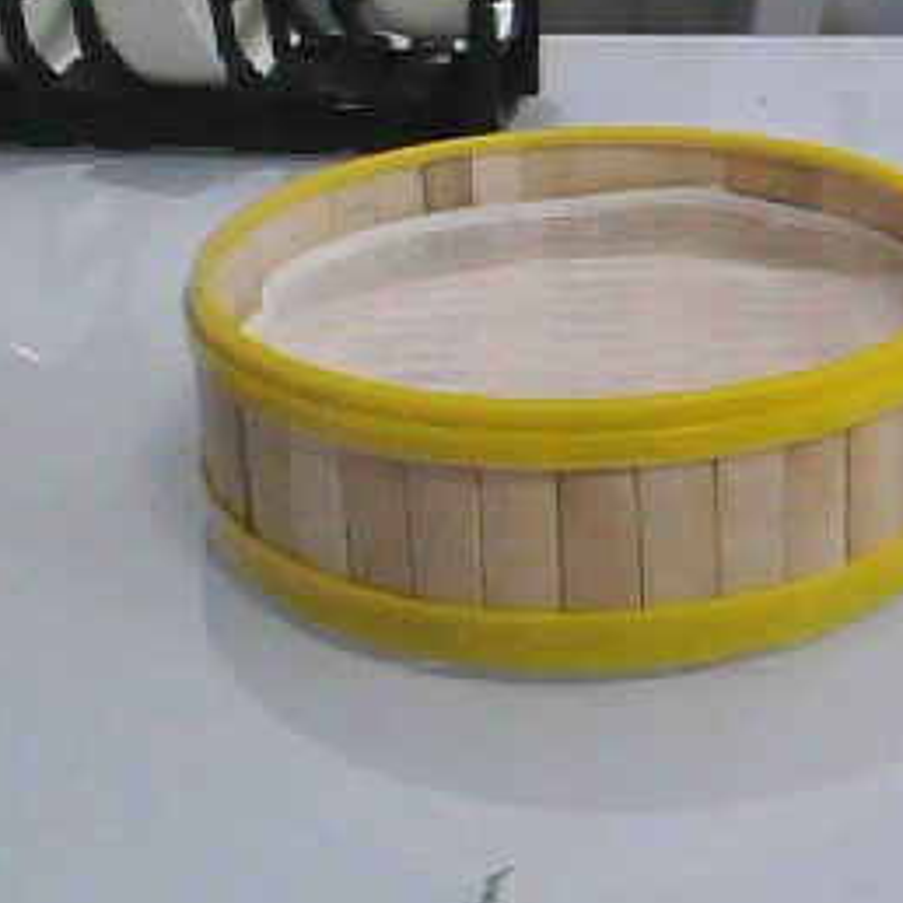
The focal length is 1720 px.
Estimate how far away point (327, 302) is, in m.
0.521
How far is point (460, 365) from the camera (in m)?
0.492
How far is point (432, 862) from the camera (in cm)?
34.9
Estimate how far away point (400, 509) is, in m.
0.393
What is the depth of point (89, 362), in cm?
57.2
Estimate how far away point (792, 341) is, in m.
0.508
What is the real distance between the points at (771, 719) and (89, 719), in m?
0.156
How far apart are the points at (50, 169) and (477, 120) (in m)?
0.194
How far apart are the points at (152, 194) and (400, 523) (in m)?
0.388
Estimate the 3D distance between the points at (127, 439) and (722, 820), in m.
0.251
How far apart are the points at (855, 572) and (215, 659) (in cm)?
15.6
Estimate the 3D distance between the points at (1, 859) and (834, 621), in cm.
19.1
